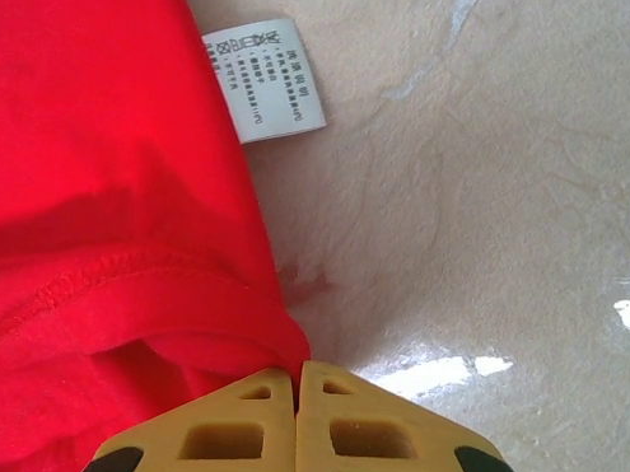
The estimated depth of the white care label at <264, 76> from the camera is 5 inches.
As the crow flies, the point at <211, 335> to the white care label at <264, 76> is 3 inches.
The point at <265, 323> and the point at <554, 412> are 3 inches apart.
